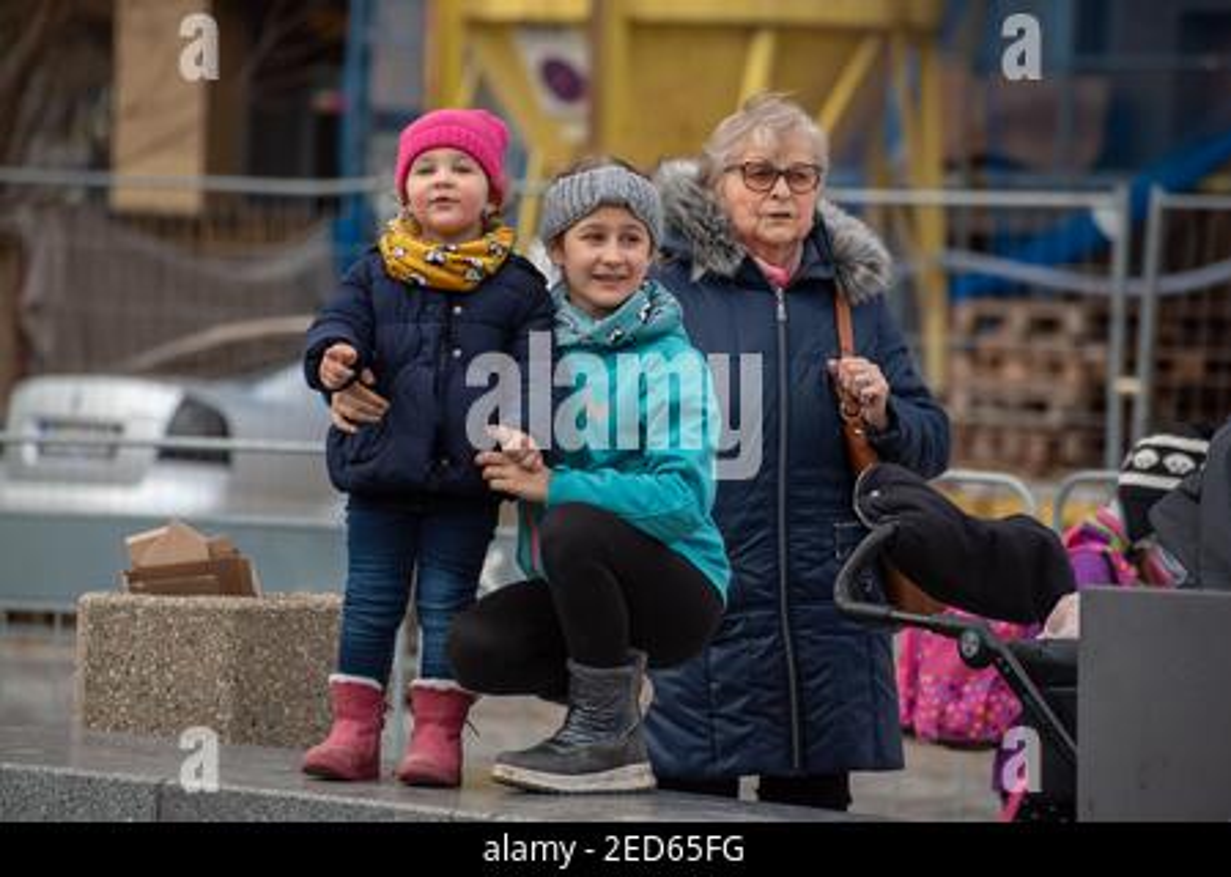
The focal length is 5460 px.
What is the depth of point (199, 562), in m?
12.97
